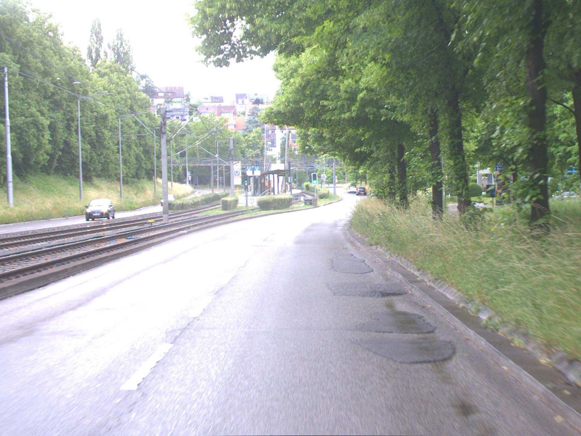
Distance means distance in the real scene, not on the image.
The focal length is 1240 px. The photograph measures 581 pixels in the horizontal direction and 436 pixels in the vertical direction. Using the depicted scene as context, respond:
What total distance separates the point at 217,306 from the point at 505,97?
6074mm

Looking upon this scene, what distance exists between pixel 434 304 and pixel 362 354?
5.60 m

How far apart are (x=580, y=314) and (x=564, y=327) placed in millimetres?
285

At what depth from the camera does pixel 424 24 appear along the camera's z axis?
2606 cm

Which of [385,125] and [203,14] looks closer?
[203,14]

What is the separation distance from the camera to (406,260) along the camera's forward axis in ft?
90.5

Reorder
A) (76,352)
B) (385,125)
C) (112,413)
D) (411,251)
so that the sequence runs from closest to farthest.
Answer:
(112,413), (76,352), (411,251), (385,125)

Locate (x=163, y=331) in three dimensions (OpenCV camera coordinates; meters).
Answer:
(-1.45, 1.29, 14.32)

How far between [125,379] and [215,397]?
128 cm

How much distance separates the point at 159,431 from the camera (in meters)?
8.25

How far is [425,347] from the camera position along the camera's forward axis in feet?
42.3

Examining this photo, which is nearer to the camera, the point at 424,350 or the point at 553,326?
the point at 553,326

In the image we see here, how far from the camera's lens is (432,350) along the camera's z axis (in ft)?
40.9

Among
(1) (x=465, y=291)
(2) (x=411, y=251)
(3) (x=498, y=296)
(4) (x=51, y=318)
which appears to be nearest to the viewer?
(3) (x=498, y=296)

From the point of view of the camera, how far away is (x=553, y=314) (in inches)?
430

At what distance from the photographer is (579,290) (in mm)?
11292

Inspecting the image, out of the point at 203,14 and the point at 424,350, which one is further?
the point at 203,14

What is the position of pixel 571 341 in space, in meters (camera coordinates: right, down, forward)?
(2.33, 1.02, 10.29)

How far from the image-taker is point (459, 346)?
12813 millimetres

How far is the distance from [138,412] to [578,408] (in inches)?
122

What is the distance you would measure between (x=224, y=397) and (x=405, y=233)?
64.1ft

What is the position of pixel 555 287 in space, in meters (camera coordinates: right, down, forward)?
(2.38, 0.62, 11.15)

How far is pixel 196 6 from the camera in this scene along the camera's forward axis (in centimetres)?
2437
